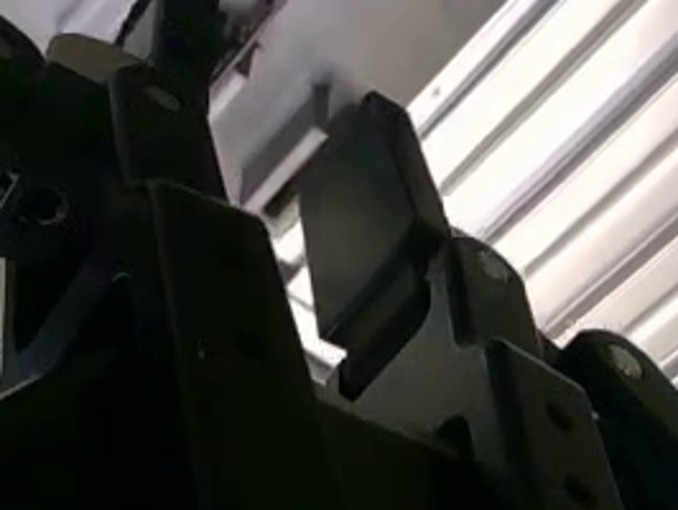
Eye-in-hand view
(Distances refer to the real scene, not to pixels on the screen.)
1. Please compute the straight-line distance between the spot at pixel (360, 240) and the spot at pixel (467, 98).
roughly 16.0 centimetres
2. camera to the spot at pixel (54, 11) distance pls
roughly 26.1 centimetres
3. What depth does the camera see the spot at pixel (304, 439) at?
roughly 7.6 centimetres
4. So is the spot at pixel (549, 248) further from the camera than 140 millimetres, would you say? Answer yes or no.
yes
